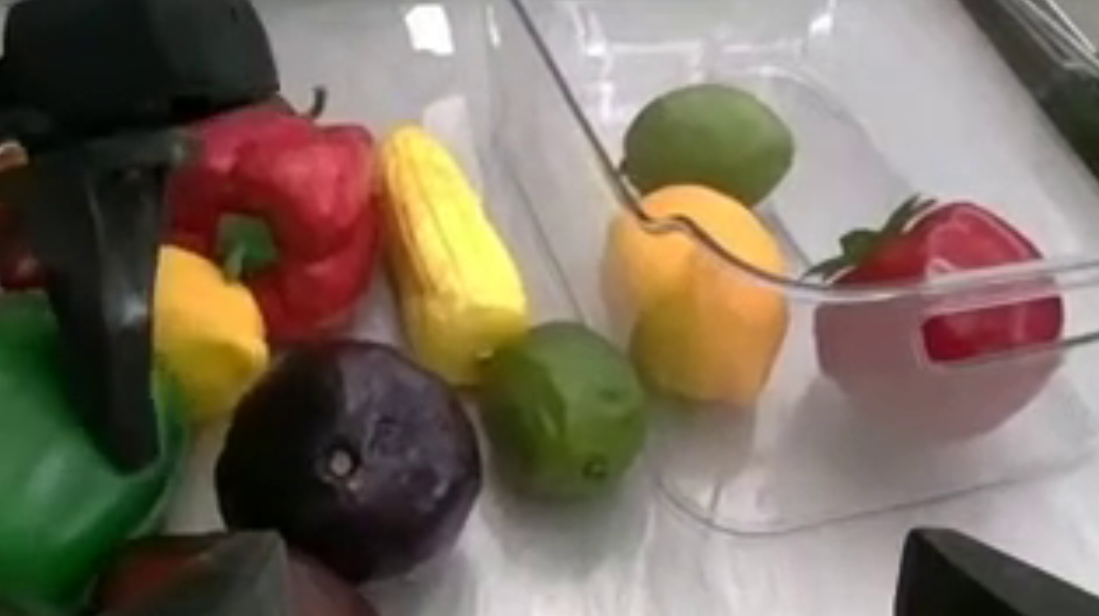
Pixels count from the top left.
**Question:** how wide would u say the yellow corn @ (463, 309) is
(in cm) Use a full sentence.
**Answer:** Edge to edge, the yellow corn @ (463, 309) spans 3.5 centimetres.

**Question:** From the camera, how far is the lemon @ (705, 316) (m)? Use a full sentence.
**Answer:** The camera sees the lemon @ (705, 316) at a depth of 0.335 metres.

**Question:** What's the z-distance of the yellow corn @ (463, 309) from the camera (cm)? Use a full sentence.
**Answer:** The estimated depth of the yellow corn @ (463, 309) from the camera is 34.8 centimetres.

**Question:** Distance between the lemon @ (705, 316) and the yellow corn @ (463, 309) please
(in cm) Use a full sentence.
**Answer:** The lemon @ (705, 316) and the yellow corn @ (463, 309) are 7.2 centimetres apart.

